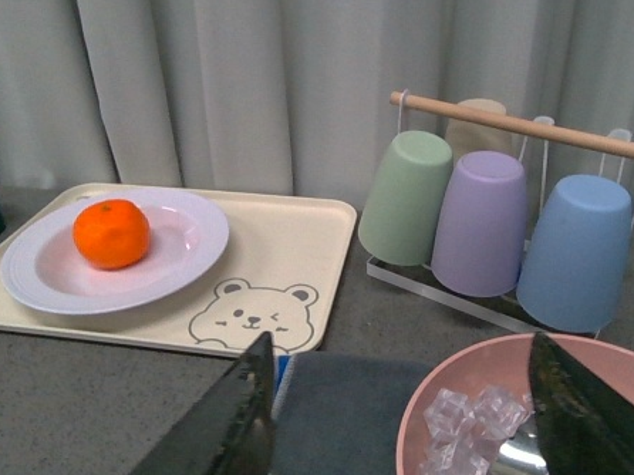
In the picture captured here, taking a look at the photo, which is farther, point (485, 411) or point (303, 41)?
point (303, 41)

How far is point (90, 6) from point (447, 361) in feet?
1.69

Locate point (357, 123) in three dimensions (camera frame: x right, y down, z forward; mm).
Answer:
(47, -133, 652)

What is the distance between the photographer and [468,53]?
0.61 m

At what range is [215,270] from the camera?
0.61 metres

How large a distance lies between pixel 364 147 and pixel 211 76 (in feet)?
0.63

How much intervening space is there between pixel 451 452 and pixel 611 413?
270 mm

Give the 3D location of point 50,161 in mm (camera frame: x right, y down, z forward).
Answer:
(-353, -101, 763)

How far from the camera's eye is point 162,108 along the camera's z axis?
0.69 m

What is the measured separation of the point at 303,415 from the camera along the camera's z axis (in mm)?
426

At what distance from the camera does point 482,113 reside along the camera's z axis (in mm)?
527

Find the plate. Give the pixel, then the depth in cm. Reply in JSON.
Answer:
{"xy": [179, 245], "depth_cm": 65.1}

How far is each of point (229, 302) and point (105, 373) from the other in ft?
0.42

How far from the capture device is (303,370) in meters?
0.45

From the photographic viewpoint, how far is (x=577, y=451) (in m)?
0.08

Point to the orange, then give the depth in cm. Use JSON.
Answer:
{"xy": [111, 231], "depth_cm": 58.4}

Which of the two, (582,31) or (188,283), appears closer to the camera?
(188,283)

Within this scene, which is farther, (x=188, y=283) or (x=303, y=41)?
(x=303, y=41)

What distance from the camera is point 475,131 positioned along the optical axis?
546mm
